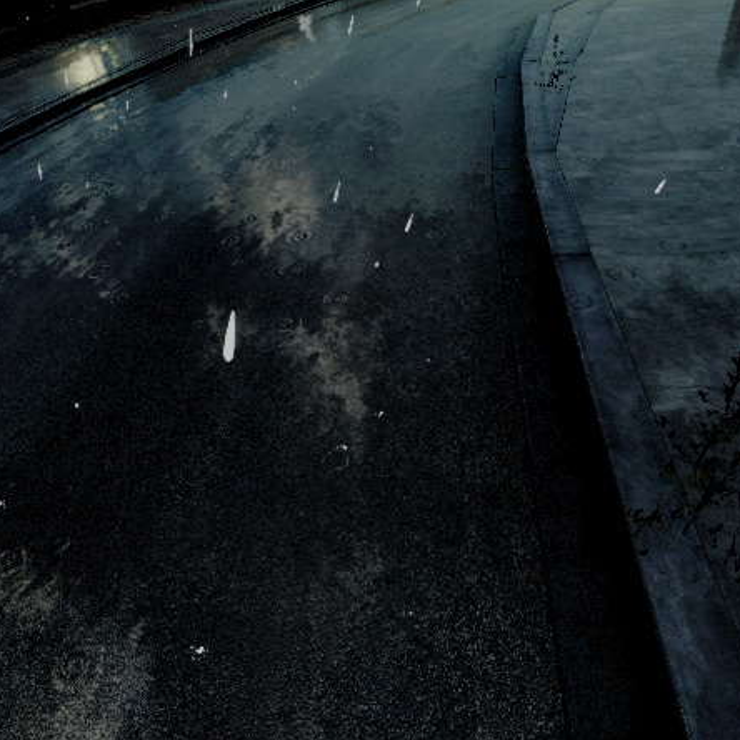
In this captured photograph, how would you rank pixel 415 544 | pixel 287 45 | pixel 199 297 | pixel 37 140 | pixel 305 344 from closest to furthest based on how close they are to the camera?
pixel 415 544 → pixel 305 344 → pixel 199 297 → pixel 37 140 → pixel 287 45

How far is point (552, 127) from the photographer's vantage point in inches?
300

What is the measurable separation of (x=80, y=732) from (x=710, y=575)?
330 centimetres

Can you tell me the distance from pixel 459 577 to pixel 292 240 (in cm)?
467

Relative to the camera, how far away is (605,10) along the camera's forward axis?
12494mm

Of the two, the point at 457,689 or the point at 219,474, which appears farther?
the point at 219,474

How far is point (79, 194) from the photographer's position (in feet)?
28.5

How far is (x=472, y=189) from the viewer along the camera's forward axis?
7.13m

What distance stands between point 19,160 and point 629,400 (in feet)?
40.1

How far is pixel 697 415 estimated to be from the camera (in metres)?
3.60

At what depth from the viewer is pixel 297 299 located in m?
5.55

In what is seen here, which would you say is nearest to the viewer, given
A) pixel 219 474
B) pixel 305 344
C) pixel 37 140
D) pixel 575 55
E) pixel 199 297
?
pixel 219 474

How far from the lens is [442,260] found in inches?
231

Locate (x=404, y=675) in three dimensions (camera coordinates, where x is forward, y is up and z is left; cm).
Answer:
(272, -159, -17)

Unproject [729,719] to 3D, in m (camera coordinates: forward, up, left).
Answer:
(2.30, -1.44, -1.46)

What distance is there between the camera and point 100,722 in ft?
8.48

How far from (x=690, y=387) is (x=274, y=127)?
28.8ft

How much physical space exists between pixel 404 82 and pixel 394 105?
1492 millimetres

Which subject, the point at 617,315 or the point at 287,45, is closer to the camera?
the point at 617,315

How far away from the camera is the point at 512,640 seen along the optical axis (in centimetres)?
284

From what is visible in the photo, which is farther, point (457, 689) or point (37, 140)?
point (37, 140)

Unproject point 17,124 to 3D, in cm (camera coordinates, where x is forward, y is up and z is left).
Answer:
(1185, 570, 821)

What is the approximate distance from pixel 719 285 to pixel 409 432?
277 cm
